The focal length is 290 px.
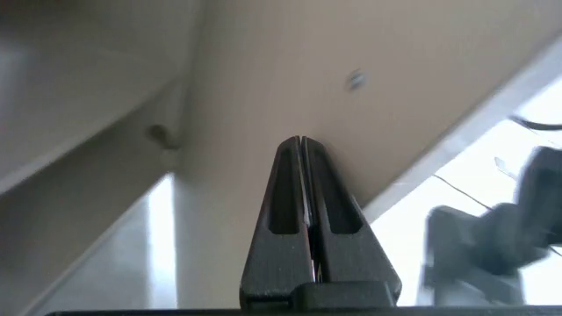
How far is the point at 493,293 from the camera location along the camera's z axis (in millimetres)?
325

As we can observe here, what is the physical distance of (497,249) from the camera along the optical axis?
13.32 inches

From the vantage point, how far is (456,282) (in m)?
0.355
